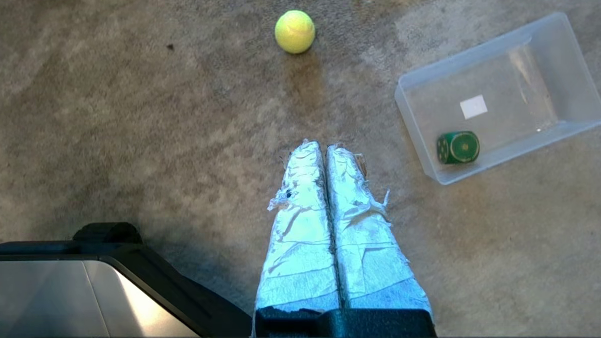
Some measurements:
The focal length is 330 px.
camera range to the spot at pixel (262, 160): 0.570 metres
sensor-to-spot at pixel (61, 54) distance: 0.583 metres
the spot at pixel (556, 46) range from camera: 0.513 metres
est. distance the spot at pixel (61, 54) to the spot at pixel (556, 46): 0.839 metres
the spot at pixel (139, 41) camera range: 0.578 metres
